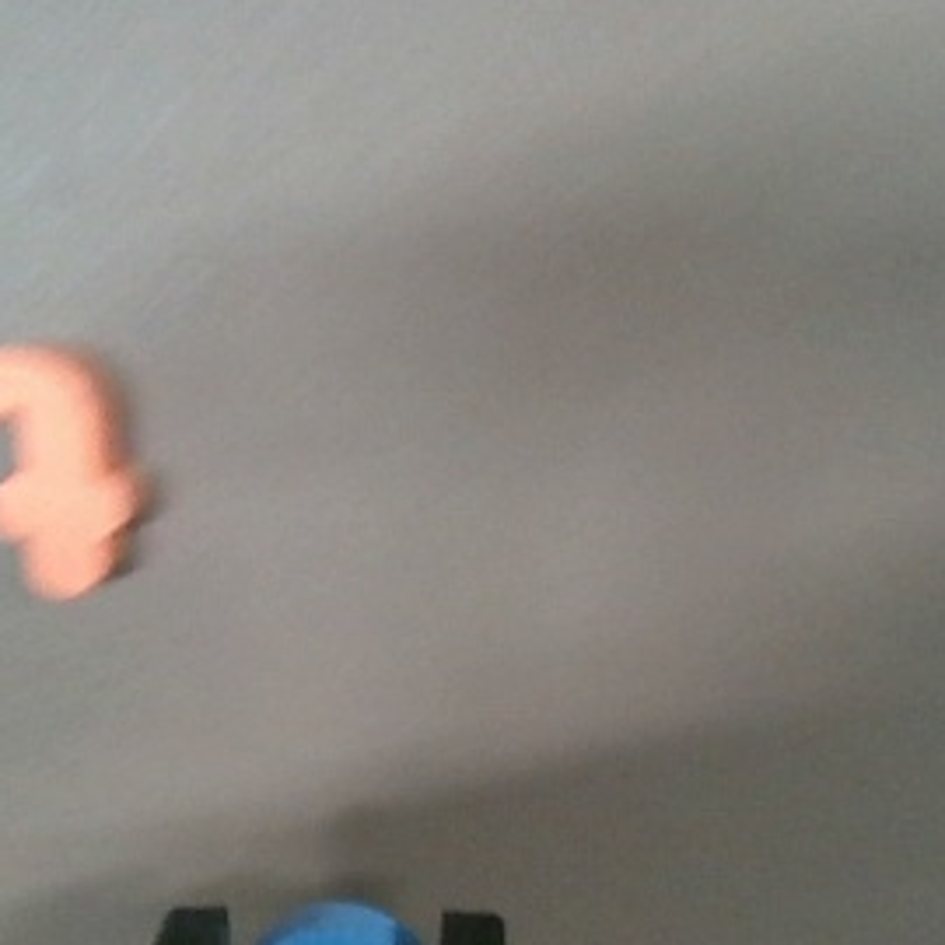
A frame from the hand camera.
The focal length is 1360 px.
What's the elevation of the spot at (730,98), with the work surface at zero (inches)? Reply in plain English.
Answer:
It's 0.0 inches up.
